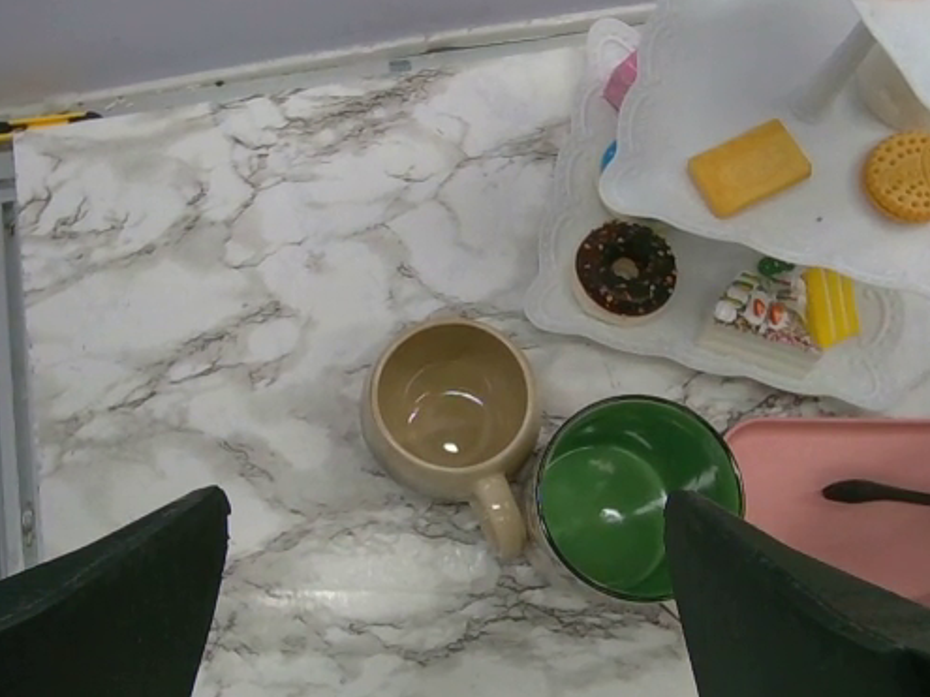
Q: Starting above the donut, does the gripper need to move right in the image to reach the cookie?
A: yes
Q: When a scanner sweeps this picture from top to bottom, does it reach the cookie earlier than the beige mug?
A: yes
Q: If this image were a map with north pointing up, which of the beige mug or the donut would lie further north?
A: the donut
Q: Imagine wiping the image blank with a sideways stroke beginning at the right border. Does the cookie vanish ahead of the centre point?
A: yes
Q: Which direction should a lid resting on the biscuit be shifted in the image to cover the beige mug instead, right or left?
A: left
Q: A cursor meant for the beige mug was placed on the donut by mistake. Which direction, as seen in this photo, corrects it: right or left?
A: left
